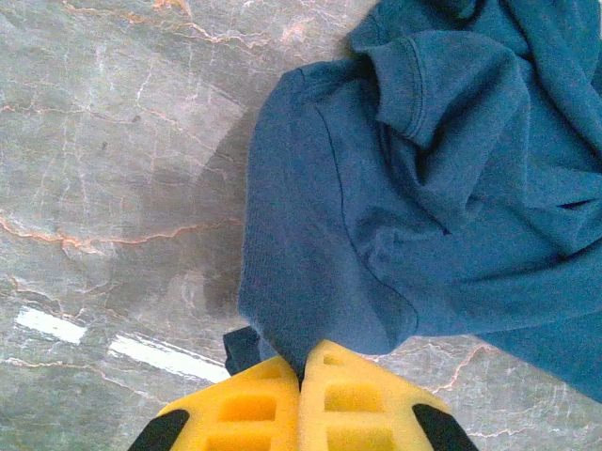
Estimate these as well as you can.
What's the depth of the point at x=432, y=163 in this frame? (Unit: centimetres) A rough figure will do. ~23 cm
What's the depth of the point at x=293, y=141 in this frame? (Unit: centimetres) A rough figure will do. ~23 cm
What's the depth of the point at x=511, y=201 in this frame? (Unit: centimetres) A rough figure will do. ~27 cm
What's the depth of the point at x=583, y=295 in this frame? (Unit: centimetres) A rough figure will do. ~32 cm
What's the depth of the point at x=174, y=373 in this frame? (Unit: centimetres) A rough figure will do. ~23 cm
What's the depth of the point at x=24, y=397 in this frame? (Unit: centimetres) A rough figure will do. ~21 cm
